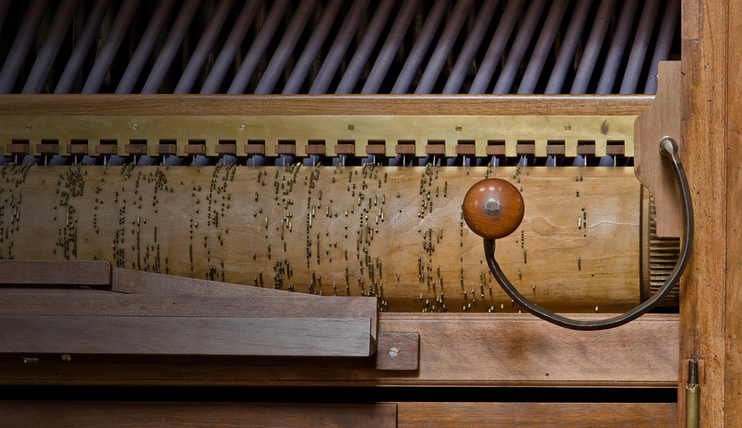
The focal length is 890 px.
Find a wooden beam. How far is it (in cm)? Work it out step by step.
Position in the image: (535, 415)
Edges: (397, 415), (675, 415)
Size in the image = 675 - 397 = 278 px
Physical size: about 21.3 cm
Depth = focal length * physical size / size in the image = 890 * 21.3 / 278 = 68.2 cm
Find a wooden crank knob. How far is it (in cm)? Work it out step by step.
Position in the image: (493, 208)
Edges: (464, 207), (525, 209)
Size in the image = sqrt((525 - 464)^2 + (209 - 207)^2) = 61 px
Physical size: about 4.1 cm
Depth = focal length * physical size / size in the image = 890 * 4.1 / 61 = 59.8 cm
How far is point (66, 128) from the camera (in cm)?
75.6
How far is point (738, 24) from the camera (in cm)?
60.1
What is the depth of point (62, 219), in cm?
72.6
